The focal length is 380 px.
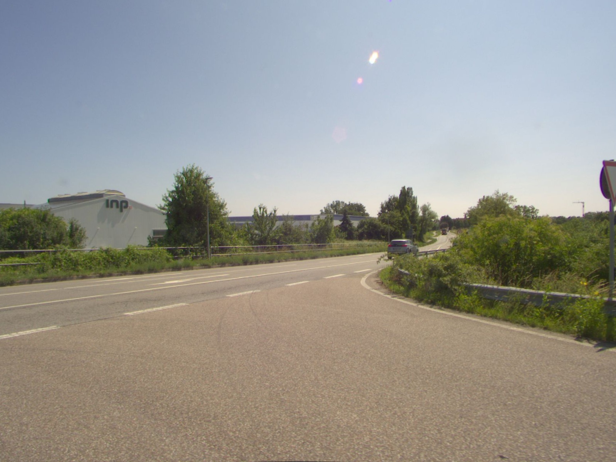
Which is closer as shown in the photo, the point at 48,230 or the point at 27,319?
the point at 27,319

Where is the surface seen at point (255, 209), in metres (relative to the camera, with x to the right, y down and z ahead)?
(-5.30, -2.08, 37.46)

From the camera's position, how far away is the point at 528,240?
13348 millimetres

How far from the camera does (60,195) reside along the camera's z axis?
62.1 m

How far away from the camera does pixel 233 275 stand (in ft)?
57.0

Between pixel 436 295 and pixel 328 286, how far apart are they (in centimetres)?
443

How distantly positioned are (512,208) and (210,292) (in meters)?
56.9

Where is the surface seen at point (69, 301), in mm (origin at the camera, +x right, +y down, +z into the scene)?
(-6093, 1736, 9441)

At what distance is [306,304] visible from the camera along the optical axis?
8929 mm

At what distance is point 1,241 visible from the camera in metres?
25.9

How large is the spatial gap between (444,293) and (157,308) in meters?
6.63

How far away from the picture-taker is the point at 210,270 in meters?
21.0

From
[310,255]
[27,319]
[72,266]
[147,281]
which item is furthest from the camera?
[310,255]

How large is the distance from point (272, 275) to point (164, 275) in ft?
18.7

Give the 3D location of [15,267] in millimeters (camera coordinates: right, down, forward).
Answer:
(-13761, 1636, 17332)

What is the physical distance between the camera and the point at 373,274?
17.3m

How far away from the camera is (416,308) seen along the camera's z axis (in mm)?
8435

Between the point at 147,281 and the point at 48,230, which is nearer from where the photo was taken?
the point at 147,281

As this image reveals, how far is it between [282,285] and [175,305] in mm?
4716

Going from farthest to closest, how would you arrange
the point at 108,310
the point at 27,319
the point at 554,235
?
the point at 554,235 > the point at 108,310 > the point at 27,319

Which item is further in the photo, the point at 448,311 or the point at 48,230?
the point at 48,230

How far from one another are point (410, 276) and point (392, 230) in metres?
66.7

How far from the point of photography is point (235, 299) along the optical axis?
9682 mm
